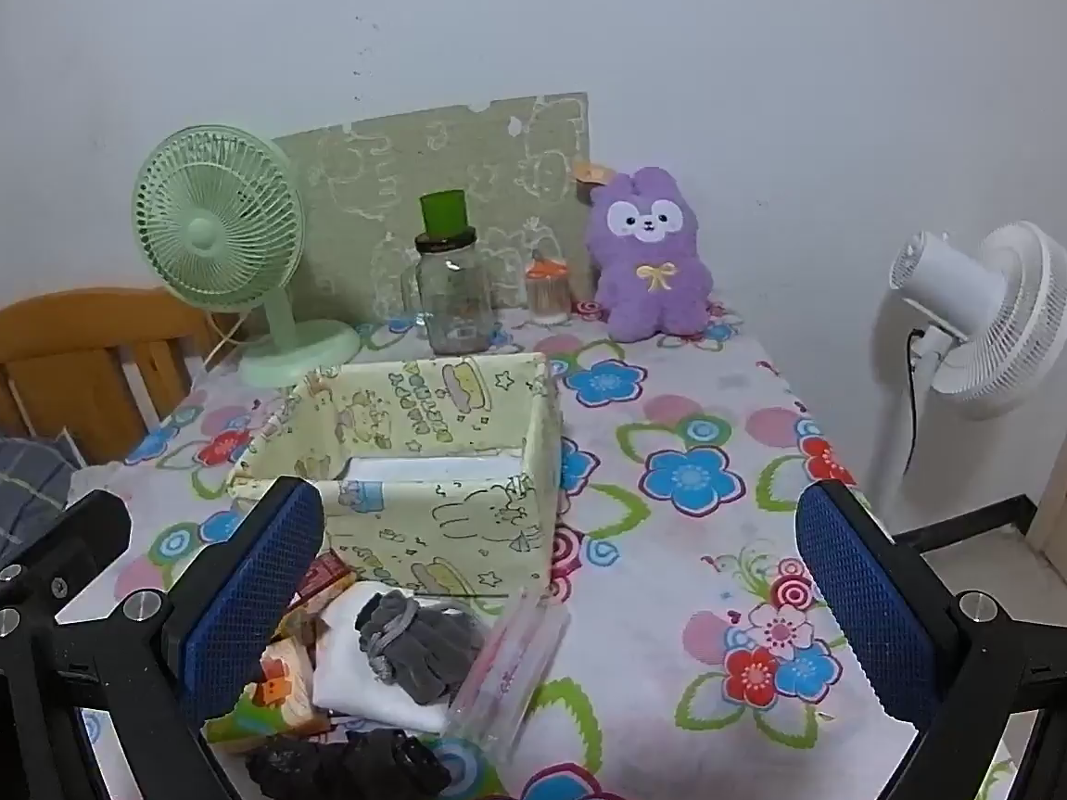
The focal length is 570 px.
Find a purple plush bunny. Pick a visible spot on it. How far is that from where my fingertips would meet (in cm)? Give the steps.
Where the fingertips would meet: at (563, 477), depth ~ 12.9 cm
Purple plush bunny: at (642, 226), depth ~ 65.9 cm
Ahead = object depth - fingertip depth = 65.9 - 12.9 = 53.0 cm
Right of the fingertips ~ 9.7 cm
Down from the fingertips ~ -14.6 cm
Straight-line distance = sqrt(ahead**2 + right**2 + down**2) = sqrt(53.0**2 + 9.7**2 + (-14.6)**2) = 55.8 cm
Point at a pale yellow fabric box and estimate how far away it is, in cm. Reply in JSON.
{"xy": [425, 536], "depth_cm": 30.4}
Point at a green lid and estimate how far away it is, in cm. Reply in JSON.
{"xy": [447, 218], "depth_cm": 61.9}
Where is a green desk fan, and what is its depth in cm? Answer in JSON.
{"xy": [220, 214], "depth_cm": 50.5}
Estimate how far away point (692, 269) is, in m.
0.654
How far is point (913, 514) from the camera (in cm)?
100.4
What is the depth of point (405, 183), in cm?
73.2
